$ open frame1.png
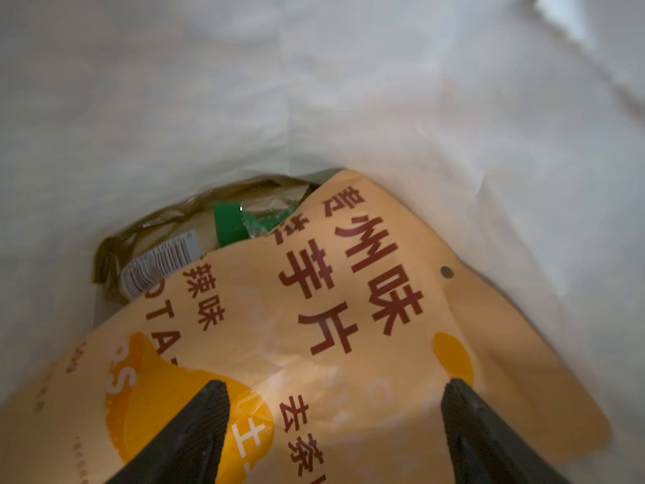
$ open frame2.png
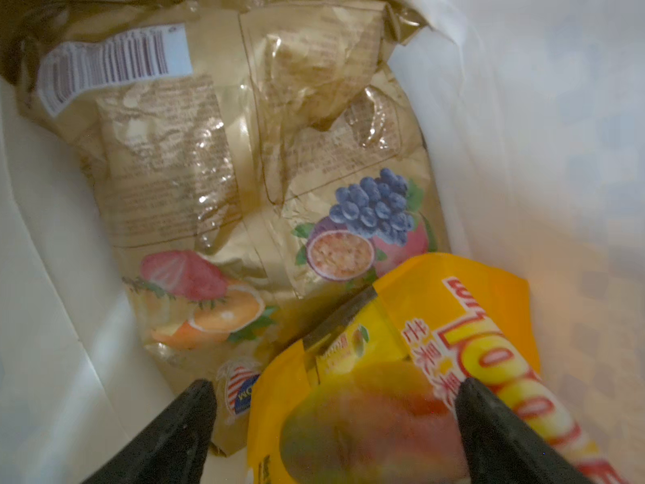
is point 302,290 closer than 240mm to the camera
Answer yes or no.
Yes
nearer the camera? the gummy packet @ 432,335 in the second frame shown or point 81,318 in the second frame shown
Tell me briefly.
The gummy packet @ 432,335 in the second frame shown is closer.
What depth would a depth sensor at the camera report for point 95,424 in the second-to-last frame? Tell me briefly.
Maybe 126mm.
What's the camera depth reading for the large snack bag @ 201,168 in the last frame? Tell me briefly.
Roughly 114mm from the viewpoint.
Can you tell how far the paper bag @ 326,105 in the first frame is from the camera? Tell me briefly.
Depth: 118mm.
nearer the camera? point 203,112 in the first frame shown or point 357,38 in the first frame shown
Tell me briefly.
The closer one is point 357,38 in the first frame shown.
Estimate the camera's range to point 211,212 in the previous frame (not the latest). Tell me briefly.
Maybe 200mm.
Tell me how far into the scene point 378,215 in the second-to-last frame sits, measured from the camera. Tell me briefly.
It's 151mm away.
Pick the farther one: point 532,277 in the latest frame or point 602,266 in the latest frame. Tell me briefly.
point 532,277 in the latest frame
